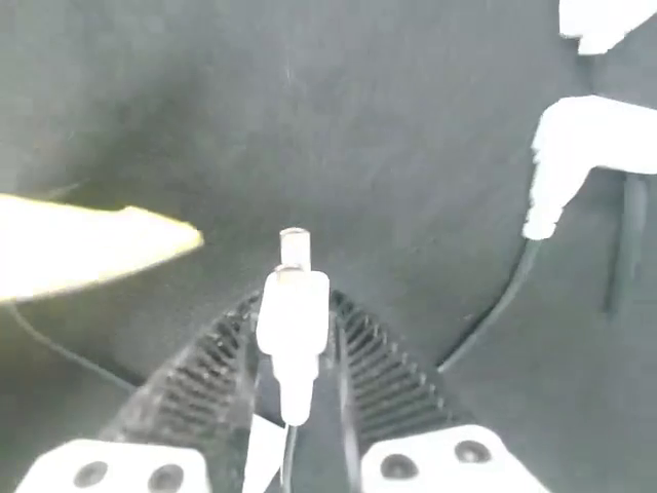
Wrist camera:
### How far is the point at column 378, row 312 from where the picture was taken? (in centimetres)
Maybe 22.2 centimetres.

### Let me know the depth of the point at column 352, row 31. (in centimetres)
Roughly 20.0 centimetres from the viewpoint.

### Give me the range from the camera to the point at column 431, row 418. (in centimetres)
That's 8.7 centimetres.

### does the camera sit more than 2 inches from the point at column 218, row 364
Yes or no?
yes

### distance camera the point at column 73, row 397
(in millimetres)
About 216 millimetres from the camera.

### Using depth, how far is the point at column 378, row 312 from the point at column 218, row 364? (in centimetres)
13.2 centimetres

